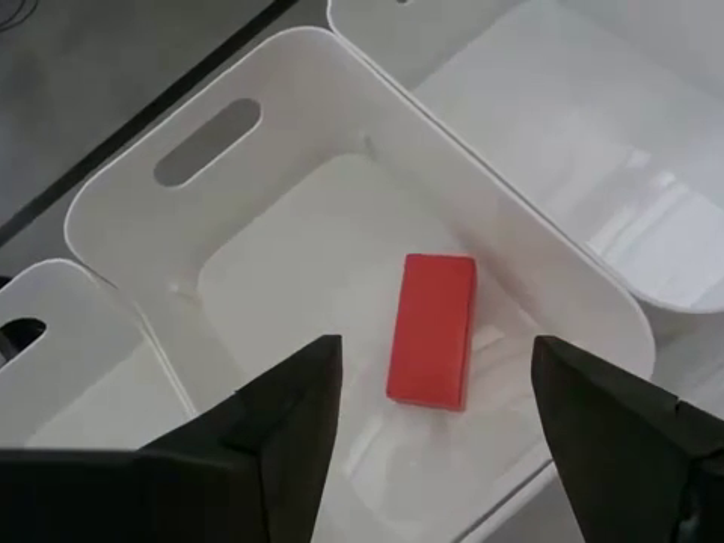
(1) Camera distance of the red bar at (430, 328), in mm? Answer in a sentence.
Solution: The red bar at (430, 328) lies at roughly 194 mm from the camera.
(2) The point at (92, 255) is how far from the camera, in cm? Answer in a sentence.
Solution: Measured from the camera, the point at (92, 255) is 20.5 cm away.
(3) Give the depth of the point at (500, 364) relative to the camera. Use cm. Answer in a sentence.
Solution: The z-distance from the camera to the point at (500, 364) is 21.3 cm.
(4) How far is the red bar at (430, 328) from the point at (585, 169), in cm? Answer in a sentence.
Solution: The direct distance between the red bar at (430, 328) and the point at (585, 169) works out to 11.6 cm.
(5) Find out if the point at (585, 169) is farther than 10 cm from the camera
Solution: Yes.
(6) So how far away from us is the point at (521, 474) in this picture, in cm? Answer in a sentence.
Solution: The camera is separated from the point at (521, 474) by 15.7 cm.
